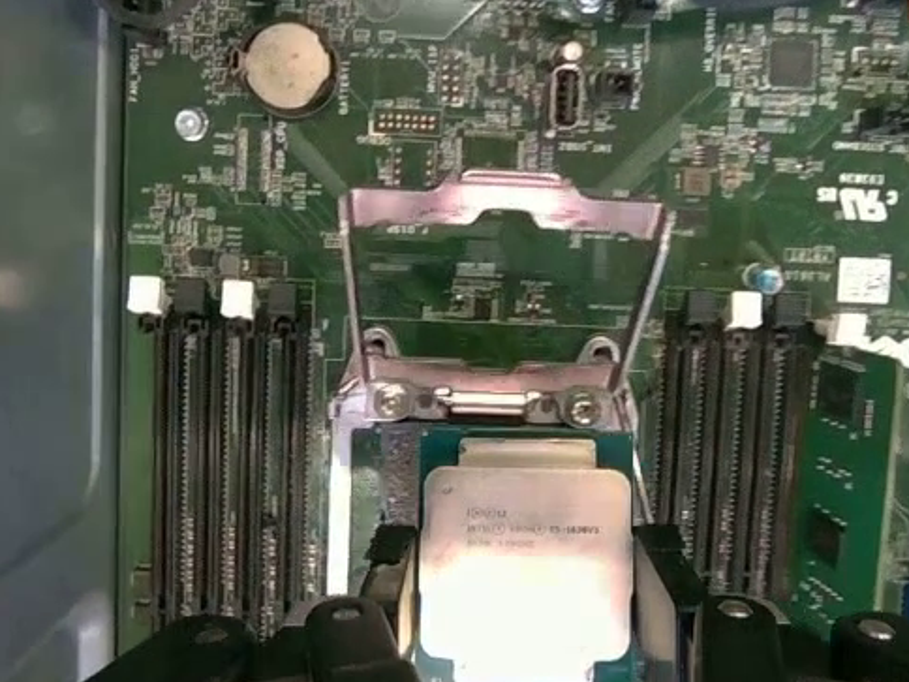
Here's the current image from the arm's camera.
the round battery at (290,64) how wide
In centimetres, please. 2.3
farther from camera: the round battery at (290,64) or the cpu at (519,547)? round battery
